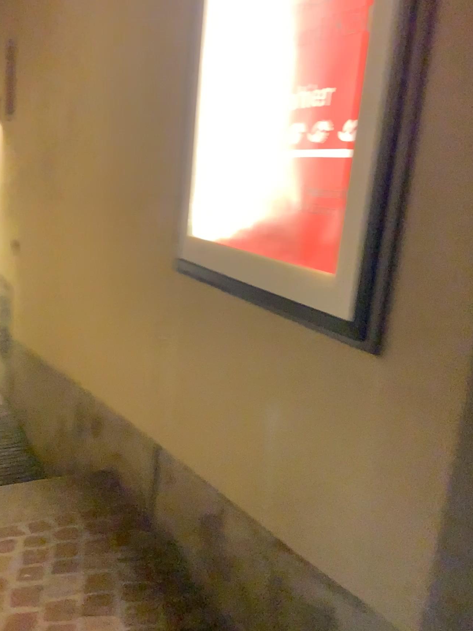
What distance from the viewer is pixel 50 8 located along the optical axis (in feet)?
11.4

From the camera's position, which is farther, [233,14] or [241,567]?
[233,14]

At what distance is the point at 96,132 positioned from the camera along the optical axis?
2802 mm

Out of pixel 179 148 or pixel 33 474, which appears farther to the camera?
pixel 33 474

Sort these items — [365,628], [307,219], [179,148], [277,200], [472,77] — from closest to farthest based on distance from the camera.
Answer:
[472,77]
[365,628]
[307,219]
[277,200]
[179,148]

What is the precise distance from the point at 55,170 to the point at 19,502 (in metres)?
1.96

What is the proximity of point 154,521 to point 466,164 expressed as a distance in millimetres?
1824

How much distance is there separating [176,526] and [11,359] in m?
3.14

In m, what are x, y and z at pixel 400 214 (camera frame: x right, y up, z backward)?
(0.31, 0.19, -1.10)

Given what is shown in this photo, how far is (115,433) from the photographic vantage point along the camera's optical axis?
2598 mm

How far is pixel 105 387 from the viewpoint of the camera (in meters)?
2.74

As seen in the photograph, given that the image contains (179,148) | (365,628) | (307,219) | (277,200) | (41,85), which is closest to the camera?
(365,628)

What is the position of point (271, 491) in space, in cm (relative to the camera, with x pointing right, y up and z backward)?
(9, -46, -151)

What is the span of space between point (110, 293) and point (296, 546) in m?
1.59

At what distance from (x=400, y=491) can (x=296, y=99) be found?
0.99 m

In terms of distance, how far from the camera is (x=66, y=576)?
1964 millimetres

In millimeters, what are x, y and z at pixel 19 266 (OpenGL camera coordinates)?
(-1658, 375, -4465)

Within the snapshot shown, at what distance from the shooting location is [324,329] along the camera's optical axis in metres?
1.28

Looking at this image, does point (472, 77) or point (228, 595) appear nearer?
point (472, 77)

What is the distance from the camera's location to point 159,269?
85.0 inches

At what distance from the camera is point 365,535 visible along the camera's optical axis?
120 centimetres

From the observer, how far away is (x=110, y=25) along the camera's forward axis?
101 inches

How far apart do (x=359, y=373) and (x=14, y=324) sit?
401 centimetres
